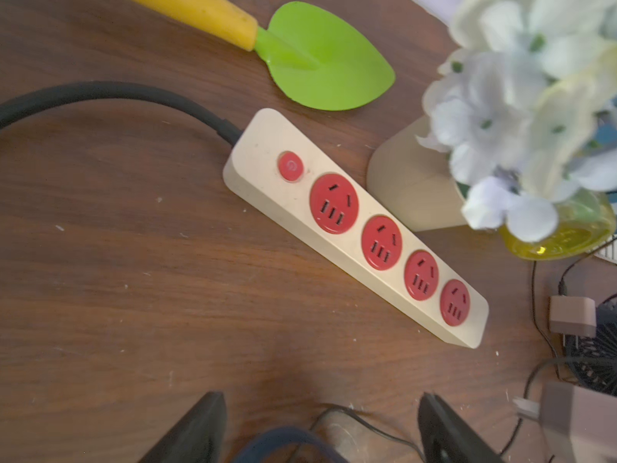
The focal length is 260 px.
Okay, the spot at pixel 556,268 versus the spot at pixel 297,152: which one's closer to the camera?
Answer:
the spot at pixel 297,152
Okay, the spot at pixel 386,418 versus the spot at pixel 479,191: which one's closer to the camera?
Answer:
the spot at pixel 479,191
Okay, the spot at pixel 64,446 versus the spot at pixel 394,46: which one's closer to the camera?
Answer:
the spot at pixel 64,446
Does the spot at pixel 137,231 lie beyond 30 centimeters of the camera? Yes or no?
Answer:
no
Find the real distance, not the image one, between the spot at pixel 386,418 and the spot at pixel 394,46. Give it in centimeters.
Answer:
approximately 33.9 centimeters
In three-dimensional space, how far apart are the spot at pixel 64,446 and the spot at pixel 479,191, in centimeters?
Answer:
approximately 23.9 centimeters
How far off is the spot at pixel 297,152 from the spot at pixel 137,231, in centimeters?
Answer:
approximately 10.7 centimeters
